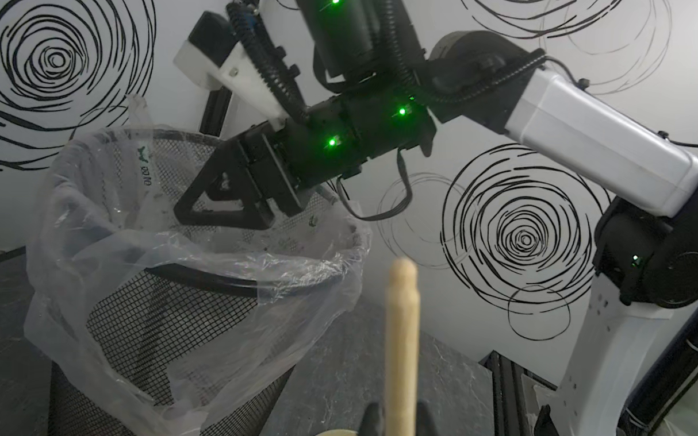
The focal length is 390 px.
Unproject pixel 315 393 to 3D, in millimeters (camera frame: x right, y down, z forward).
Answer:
(-42, 225, 556)

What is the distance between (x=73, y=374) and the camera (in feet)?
0.880

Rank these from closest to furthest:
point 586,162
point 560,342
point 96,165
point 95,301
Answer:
point 95,301 → point 586,162 → point 96,165 → point 560,342

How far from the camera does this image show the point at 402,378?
6.9 cm

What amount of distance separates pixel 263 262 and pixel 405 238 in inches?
22.55

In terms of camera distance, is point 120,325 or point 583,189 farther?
point 583,189

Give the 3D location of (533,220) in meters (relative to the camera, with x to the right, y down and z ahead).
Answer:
(0.356, 0.005, 0.701)

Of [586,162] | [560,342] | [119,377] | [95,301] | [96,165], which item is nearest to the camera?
[95,301]

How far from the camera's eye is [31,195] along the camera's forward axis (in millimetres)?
595

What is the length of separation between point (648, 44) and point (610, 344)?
1.618 feet

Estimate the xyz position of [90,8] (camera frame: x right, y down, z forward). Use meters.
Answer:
(-0.331, -0.257, 0.532)

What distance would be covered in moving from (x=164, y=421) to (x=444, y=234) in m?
0.587

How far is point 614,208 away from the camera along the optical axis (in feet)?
1.222

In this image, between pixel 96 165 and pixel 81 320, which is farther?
pixel 96 165

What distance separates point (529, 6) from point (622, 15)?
15.0 cm

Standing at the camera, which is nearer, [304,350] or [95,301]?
[95,301]

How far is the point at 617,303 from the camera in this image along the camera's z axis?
362 mm

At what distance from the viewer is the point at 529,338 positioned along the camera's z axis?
2.509 ft

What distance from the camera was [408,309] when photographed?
0.065 m

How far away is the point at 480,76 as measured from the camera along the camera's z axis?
10.08 inches

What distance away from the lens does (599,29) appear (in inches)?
23.08

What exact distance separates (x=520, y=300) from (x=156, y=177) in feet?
2.185

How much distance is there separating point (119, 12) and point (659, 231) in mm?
706
